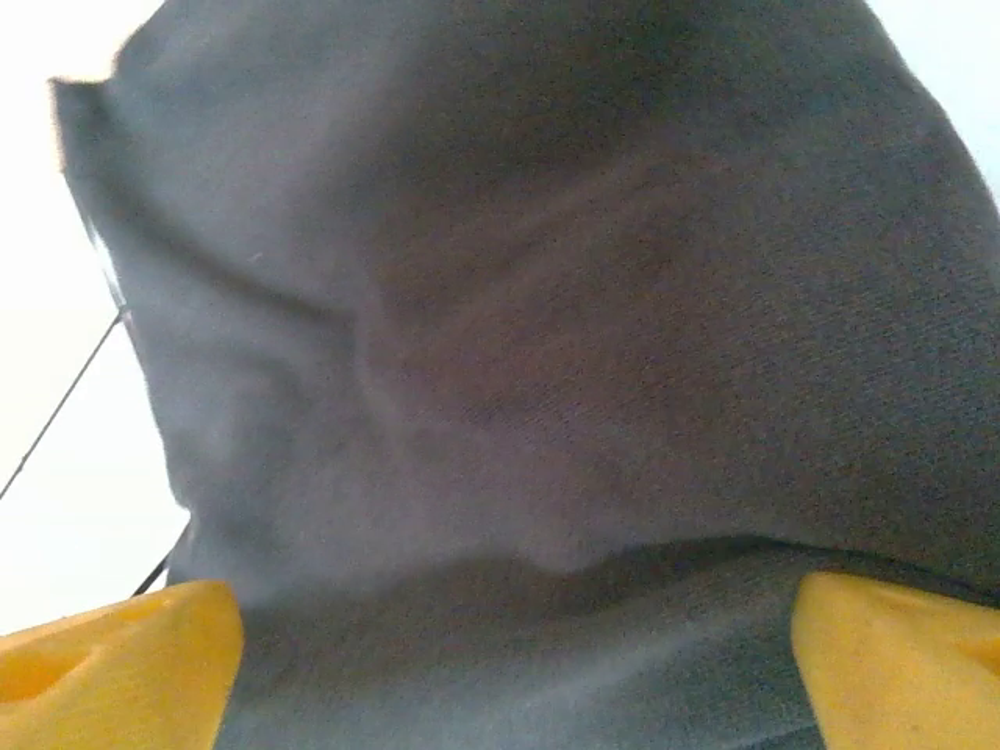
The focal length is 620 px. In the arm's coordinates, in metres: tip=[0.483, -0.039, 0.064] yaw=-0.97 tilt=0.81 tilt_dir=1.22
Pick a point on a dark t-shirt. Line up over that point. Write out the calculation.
Dark t-shirt: pixel (547, 313)
Spot straight below the gripper: (627, 570)
Error right in the image ~ -0.015 m
Error up in the image ~ 0.058 m
Image right, in the arm's axes = (cos(yaw), sin(yaw)) = (cos(-0.97), sin(-0.97)) = (0.565, -0.825)
Image up, in the arm's axes = (-sin(yaw), cos(yaw)) = (0.825, 0.565)
Move = error right * image right + error up * image up = -0.015 * (0.565, -0.825) + 0.058 * (0.825, 0.565) = (0.039, 0.045) m
Target = tip + move = (0.483, -0.039) + (0.039, 0.045) = (0.522, 0.006) m
Distance to move = sqrt(0.039**2 + 0.045**2) = 0.060 m
Lined up before moving (within 0.02 m)? 0.060 >= 0.02, so no
